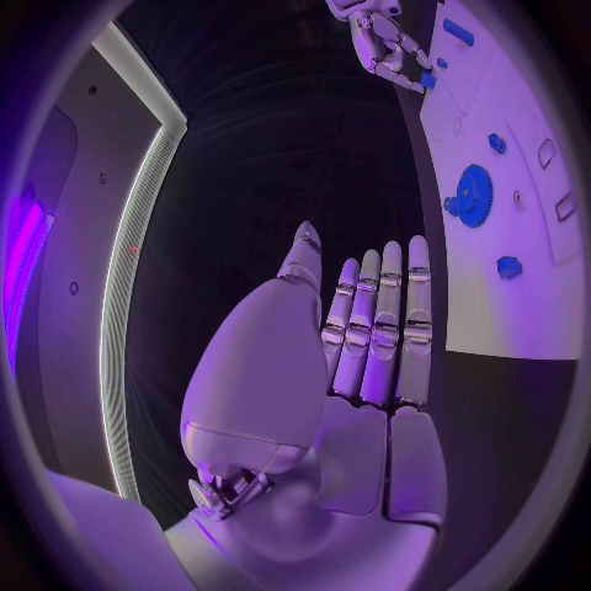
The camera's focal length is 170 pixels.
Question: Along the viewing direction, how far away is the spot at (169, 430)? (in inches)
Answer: Roughly 29.5 in.

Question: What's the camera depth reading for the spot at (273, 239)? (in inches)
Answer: Roughly 27.3 in.

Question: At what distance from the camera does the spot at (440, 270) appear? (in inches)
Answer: Roughly 7.9 in.

